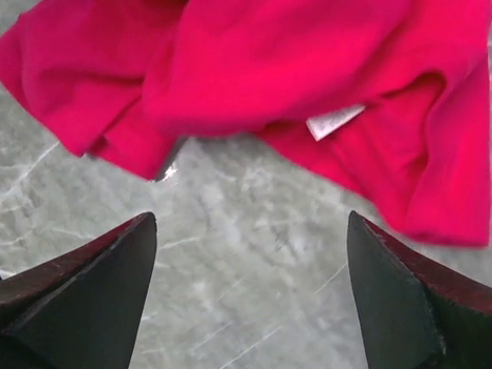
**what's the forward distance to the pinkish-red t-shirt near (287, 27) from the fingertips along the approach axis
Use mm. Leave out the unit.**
133

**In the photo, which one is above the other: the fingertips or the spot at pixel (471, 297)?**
the fingertips

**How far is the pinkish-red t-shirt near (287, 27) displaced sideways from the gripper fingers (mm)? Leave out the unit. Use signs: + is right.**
18

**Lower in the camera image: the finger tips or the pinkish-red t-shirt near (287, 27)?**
the finger tips

